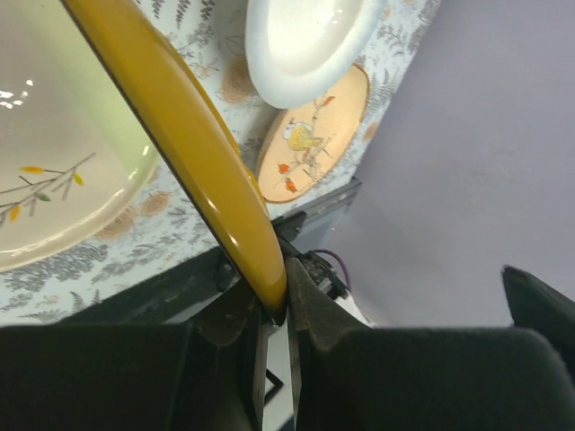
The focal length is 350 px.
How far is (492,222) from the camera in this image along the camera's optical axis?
23.79 inches

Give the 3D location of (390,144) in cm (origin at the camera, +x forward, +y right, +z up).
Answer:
(68.0, 21.3, 14.4)

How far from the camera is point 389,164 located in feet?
2.29

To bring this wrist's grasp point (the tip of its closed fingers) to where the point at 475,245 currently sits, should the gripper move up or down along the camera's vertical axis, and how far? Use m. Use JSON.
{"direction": "down", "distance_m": 0.031}

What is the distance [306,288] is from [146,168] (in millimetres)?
235

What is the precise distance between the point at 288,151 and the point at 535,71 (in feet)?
1.25

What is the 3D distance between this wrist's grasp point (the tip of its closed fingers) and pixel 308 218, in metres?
0.52

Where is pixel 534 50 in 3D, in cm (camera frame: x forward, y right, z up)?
(49.2, 35.8, 23.7)

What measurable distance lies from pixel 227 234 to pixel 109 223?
0.873 ft

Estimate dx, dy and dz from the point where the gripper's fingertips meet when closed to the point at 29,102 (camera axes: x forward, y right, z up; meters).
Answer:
(0.050, -0.142, 0.084)

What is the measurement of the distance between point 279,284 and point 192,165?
0.150ft

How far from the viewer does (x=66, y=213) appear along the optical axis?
0.862 ft

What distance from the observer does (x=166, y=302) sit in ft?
1.57

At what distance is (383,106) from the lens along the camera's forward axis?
59.3 cm

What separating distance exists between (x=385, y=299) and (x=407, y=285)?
0.07 m

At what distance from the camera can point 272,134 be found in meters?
0.36

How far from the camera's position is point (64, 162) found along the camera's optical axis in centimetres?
23.6

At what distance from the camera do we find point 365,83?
0.44 m

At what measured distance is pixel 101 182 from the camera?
0.27m

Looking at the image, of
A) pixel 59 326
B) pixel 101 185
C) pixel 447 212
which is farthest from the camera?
pixel 447 212

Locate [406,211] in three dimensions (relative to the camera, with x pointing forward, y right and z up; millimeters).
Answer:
(709, 254, 15)

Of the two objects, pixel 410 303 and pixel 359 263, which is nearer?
pixel 410 303

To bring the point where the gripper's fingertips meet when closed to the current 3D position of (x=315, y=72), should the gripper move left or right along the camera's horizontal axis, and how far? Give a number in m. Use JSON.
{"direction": "right", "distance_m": 0.036}

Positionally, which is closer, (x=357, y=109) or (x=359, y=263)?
(x=357, y=109)

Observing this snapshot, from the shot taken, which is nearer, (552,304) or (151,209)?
(552,304)

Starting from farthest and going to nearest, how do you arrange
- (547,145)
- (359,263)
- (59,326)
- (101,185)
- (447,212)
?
(359,263) → (447,212) → (547,145) → (101,185) → (59,326)

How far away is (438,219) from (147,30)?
68.1cm
